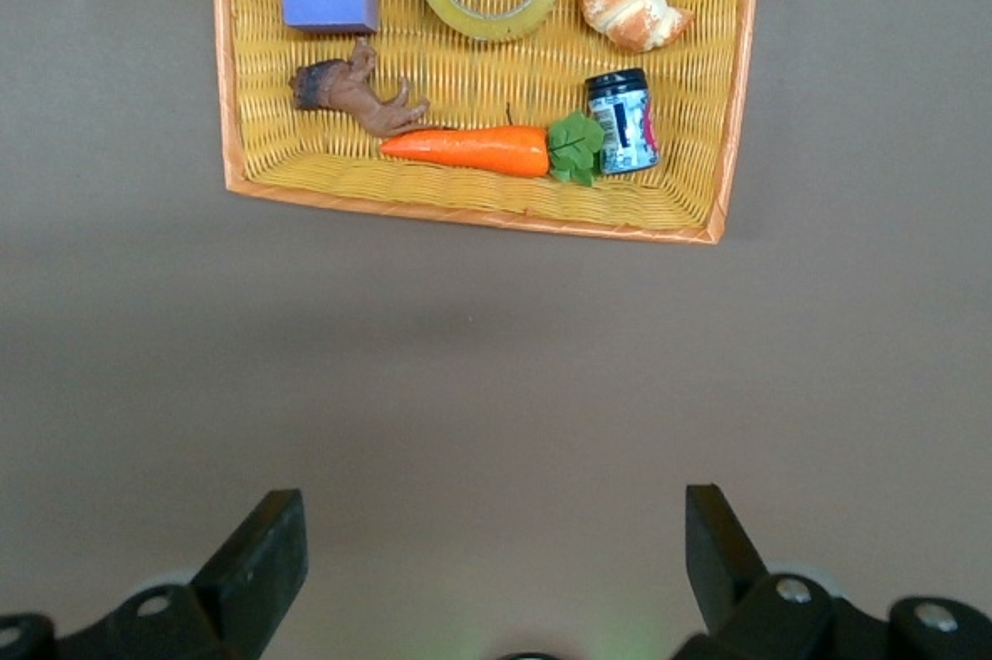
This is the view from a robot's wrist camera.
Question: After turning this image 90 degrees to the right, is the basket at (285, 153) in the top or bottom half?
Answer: top

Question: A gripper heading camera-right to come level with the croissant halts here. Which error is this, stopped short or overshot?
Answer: stopped short

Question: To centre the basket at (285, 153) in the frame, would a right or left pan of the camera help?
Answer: left

